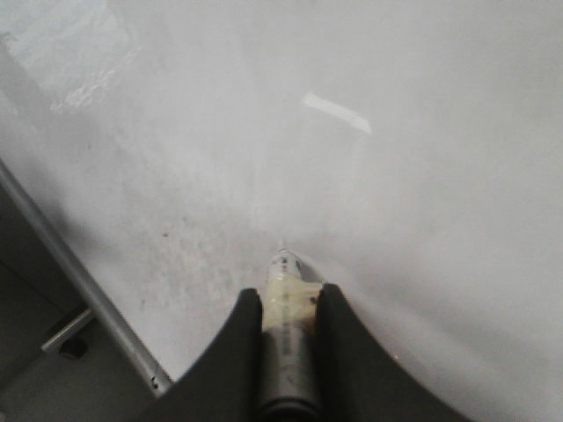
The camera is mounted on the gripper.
Input: Say which is nearer to the lens: the surface at 541,407 or the surface at 384,250.
Output: The surface at 541,407
Input: Who is nearer to the camera, the surface at 308,141 or the surface at 537,379?
Output: The surface at 537,379
Input: Which is the closer of the two, the surface at 129,200 or the surface at 405,111?
Output: The surface at 405,111
Input: Find the distance between the surface at 508,333 and the camera. No need to be exact.
Output: Approx. 16 cm
